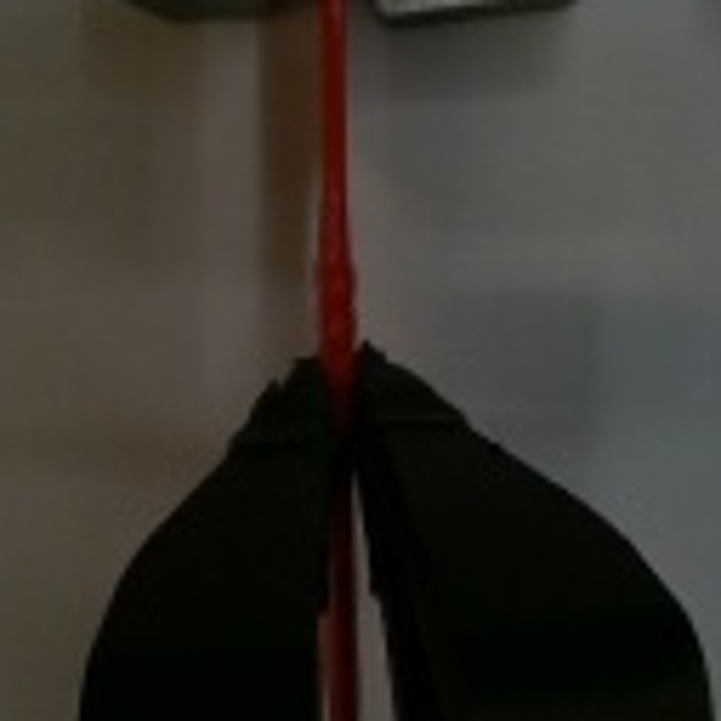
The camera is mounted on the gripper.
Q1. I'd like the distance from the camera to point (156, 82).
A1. 167 millimetres

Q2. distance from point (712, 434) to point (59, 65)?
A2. 135 millimetres

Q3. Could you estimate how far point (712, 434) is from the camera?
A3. 171 millimetres

